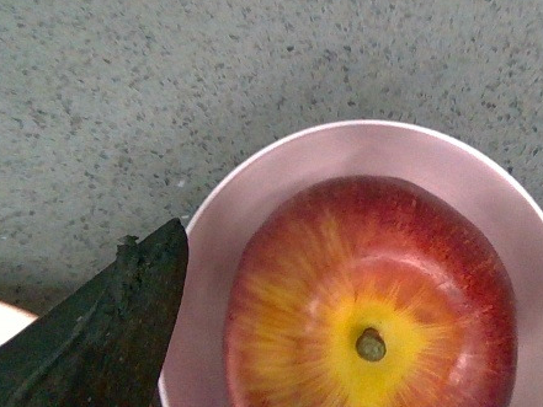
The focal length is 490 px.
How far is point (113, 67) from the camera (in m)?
0.205
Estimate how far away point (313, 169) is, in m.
0.159
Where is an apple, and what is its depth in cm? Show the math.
Position in the image: (370, 327)
Edges: (229, 306), (514, 306)
Apparent size = 514 - 229 = 285 px
Actual size: about 6.6 cm
Depth = focal length * actual size / apparent size = 490 * 6.6 / 285 = 11.3 cm
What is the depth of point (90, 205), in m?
0.185
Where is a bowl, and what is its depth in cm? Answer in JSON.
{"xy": [356, 148], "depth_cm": 15.9}
